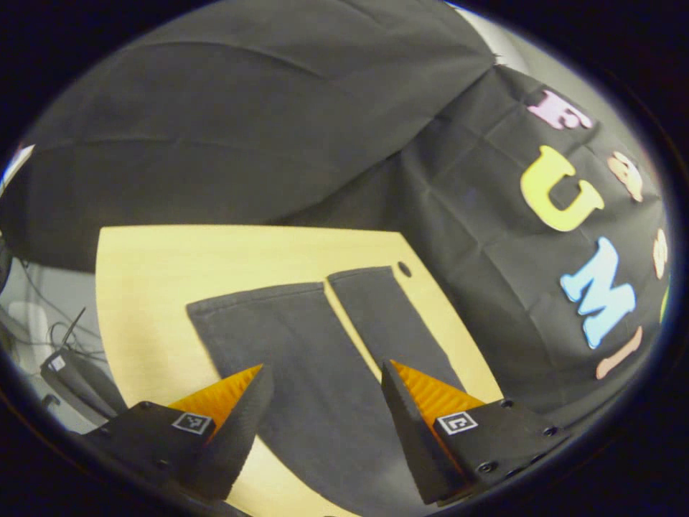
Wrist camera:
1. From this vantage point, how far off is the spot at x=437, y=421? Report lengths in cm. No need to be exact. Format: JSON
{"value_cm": 6}
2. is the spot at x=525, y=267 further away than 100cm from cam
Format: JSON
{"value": false}
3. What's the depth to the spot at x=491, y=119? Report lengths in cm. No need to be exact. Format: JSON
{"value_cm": 52}
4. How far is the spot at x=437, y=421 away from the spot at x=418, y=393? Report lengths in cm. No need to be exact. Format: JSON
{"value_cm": 3}
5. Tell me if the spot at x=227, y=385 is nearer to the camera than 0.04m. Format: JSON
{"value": false}
